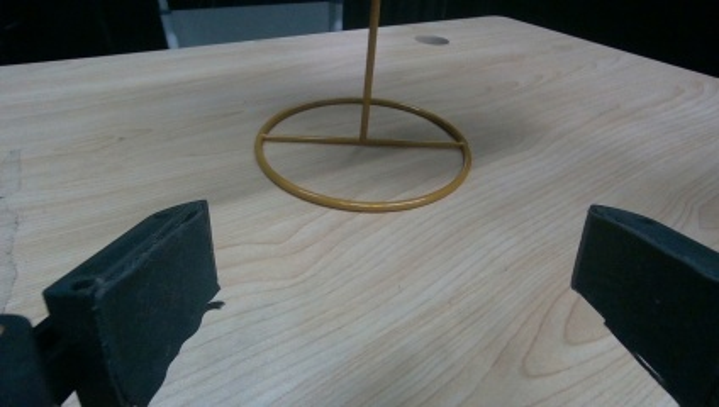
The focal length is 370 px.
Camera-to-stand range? Along the camera's viewing axis, the stand is 27.3 cm out.
